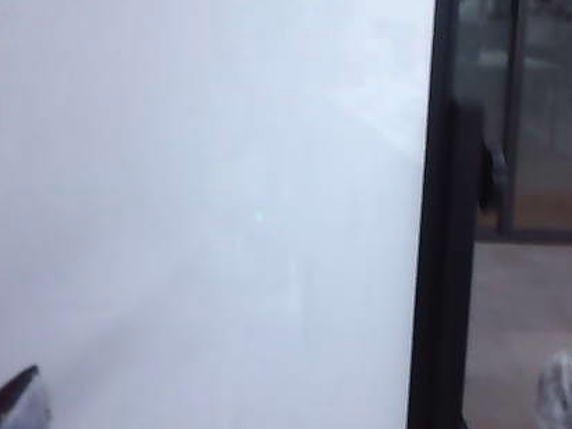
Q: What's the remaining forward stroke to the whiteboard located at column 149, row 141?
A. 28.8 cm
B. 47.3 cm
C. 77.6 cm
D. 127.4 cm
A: A
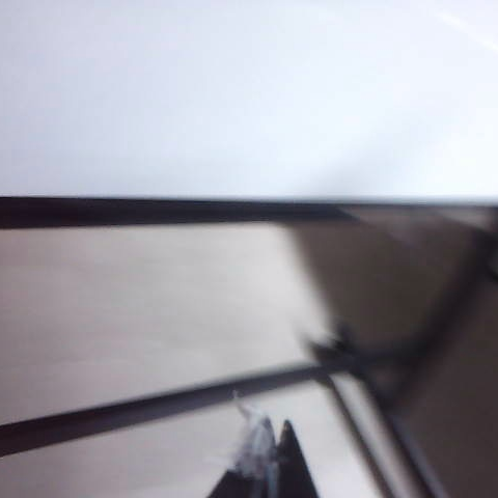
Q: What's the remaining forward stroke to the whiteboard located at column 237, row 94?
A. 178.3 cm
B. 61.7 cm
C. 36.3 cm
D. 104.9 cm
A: C
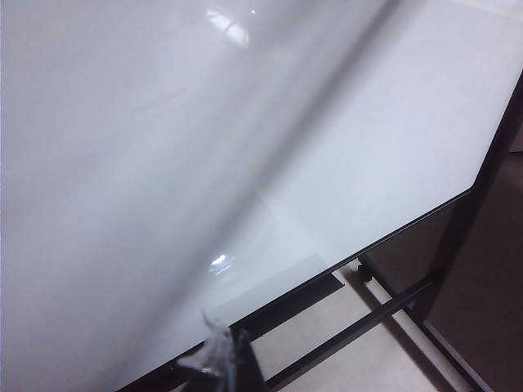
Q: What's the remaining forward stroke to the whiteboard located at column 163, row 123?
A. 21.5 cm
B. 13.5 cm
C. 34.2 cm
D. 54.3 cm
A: A
